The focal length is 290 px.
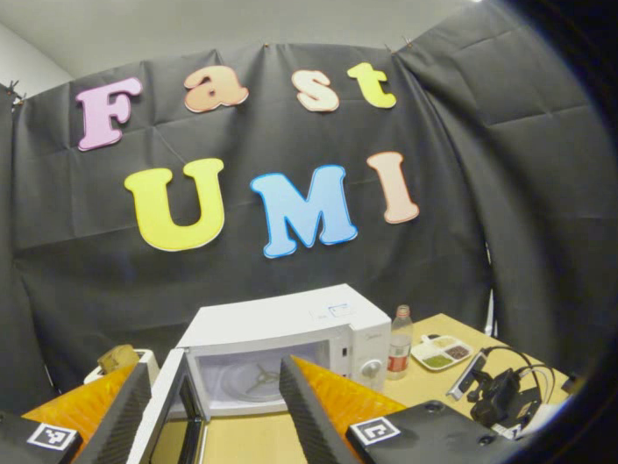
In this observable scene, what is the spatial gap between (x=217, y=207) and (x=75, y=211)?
0.52 meters

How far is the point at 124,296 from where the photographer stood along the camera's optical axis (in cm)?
75.1

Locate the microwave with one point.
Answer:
(289, 324)

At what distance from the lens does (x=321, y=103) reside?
1.08 m

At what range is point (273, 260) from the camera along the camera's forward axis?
37.93 inches

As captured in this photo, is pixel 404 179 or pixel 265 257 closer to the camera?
pixel 265 257

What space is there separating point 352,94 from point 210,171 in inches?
30.29

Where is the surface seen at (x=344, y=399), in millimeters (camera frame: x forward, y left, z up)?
(102, -23, -79)

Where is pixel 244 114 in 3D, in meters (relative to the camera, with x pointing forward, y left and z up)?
(0.981, 0.218, 0.518)

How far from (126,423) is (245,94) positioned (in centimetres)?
117.9

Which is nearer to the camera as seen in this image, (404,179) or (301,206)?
(301,206)

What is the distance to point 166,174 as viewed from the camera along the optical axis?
85.5cm

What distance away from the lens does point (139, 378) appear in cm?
10.1

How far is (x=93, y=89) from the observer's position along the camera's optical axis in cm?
78.8

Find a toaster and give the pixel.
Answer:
(148,362)

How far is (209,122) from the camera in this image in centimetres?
93.8

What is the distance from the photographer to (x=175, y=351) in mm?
460

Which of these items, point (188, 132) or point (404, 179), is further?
point (404, 179)

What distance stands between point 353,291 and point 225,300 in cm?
43.5
